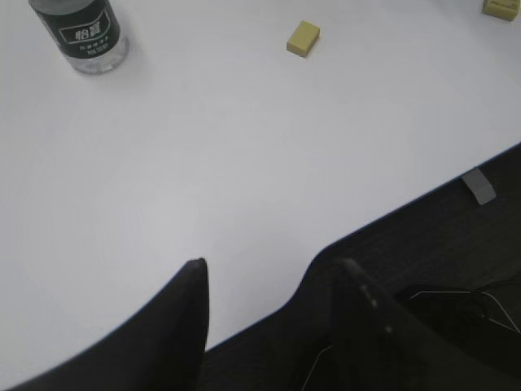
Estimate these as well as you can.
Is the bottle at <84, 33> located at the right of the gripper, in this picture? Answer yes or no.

No

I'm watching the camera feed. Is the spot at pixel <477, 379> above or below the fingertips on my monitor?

Below

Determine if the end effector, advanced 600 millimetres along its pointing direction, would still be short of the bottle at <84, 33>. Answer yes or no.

No

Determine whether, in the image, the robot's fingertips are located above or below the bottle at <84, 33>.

Below

